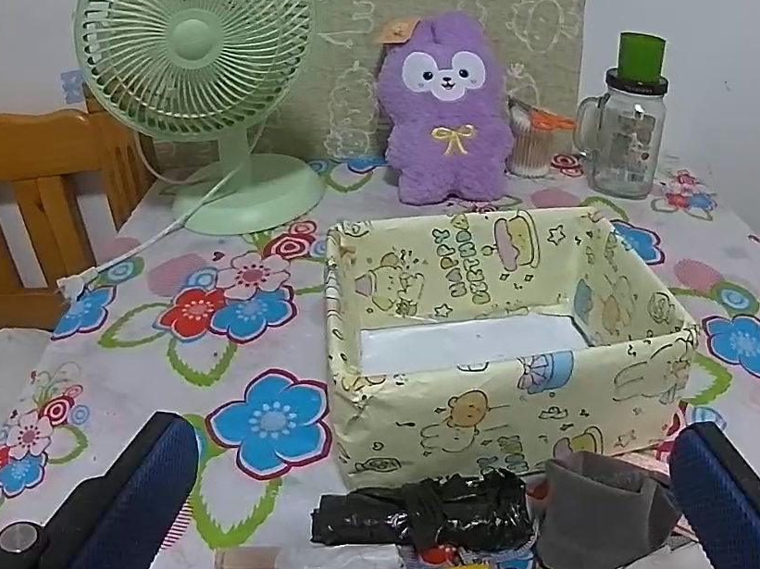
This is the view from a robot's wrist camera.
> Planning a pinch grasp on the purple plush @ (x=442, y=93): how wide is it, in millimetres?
Just about 126 millimetres.
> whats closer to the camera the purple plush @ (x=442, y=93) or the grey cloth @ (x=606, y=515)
Going with the grey cloth.
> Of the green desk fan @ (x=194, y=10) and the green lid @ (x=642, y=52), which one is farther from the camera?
My answer is the green lid.
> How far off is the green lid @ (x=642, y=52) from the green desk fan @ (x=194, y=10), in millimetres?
Best guess: 449 millimetres.
